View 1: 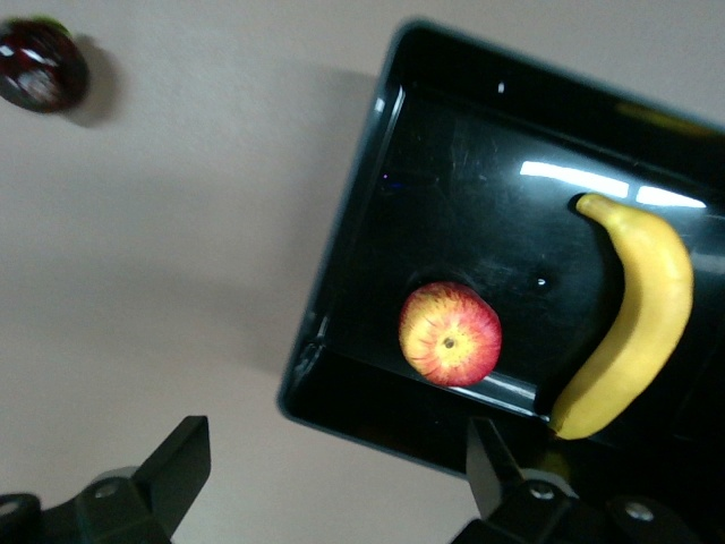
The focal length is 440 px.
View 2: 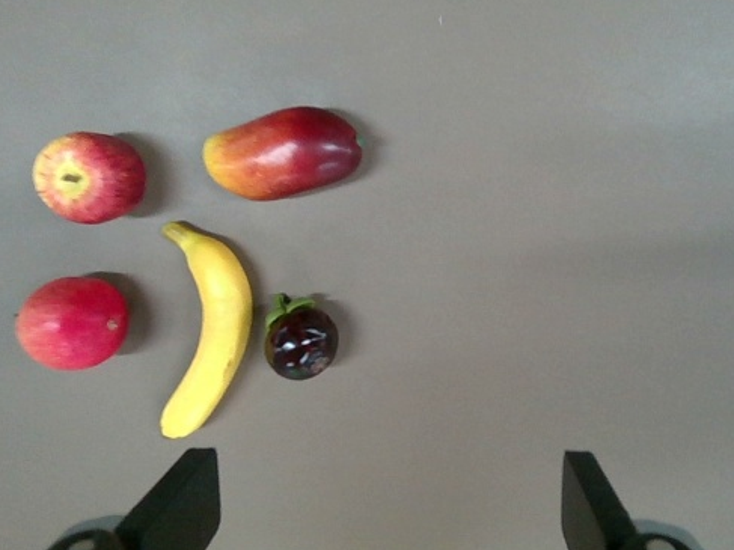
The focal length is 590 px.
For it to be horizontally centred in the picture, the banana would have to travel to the right.
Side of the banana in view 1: right.
